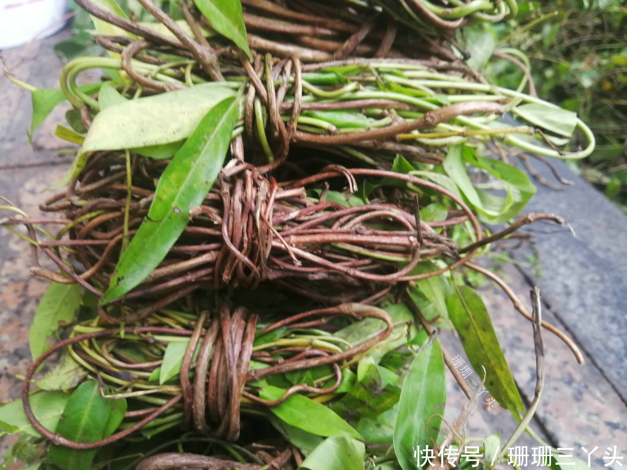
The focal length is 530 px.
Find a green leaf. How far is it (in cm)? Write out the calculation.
Location: (176, 196)
Edges: (108, 301), (234, 96)
Apparent size = √((234 − 108)² + (301 − 96)²) = 241 px
Physical size ≈ 9.1 cm
Distance from the camera = focal length × physical size ÷ apparent size = 530 × 9.1 ÷ 241 = 20.0 cm
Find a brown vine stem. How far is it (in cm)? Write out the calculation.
Location: (538, 372)
Edges: (499, 460), (539, 289)
Apparent size = √((539 − 499)² + (460 − 289)²) = 176 px
Physical size ≈ 6.6 cm
Distance from the camera = focal length × physical size ÷ apparent size = 530 × 6.6 ÷ 176 = 19.9 cm
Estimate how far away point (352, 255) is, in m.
0.232
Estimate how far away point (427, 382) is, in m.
0.214
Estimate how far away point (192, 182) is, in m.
0.202
